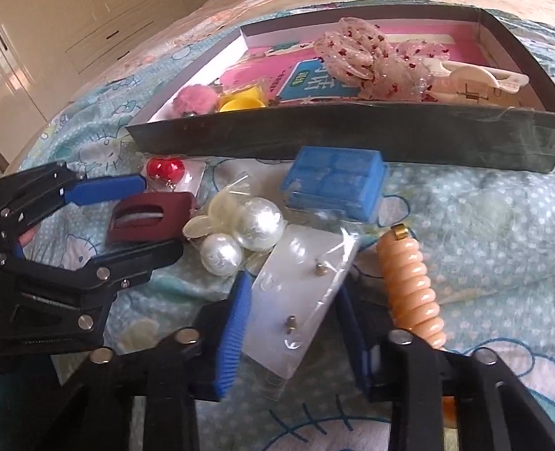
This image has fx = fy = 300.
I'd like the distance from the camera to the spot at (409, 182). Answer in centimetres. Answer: Along the camera's viewing axis, the spot at (409, 182) is 13.3 centimeters out.
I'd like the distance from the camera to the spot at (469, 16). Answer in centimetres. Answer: Along the camera's viewing axis, the spot at (469, 16) is 20.2 centimeters out.
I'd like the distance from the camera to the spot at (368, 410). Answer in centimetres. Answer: Along the camera's viewing axis, the spot at (368, 410) is 8.7 centimeters out.
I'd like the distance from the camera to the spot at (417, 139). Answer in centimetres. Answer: Along the camera's viewing axis, the spot at (417, 139) is 13.0 centimeters out.
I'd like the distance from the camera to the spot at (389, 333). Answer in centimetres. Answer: Along the camera's viewing axis, the spot at (389, 333) is 7.9 centimeters out.
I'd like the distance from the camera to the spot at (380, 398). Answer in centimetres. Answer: Along the camera's viewing axis, the spot at (380, 398) is 6.8 centimeters out.
